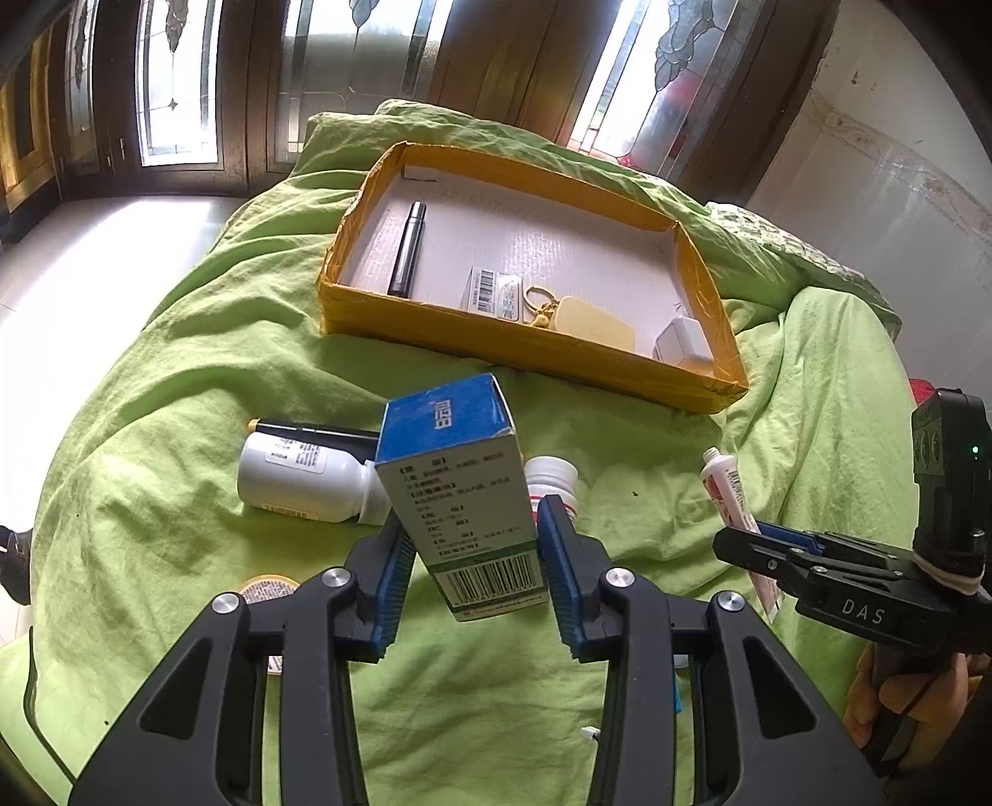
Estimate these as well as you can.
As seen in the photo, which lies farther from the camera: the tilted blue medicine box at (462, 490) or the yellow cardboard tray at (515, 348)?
yellow cardboard tray
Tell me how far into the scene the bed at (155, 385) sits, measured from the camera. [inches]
6.2
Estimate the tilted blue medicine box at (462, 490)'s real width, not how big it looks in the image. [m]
0.032
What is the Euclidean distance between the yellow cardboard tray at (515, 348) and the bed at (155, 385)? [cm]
21.3
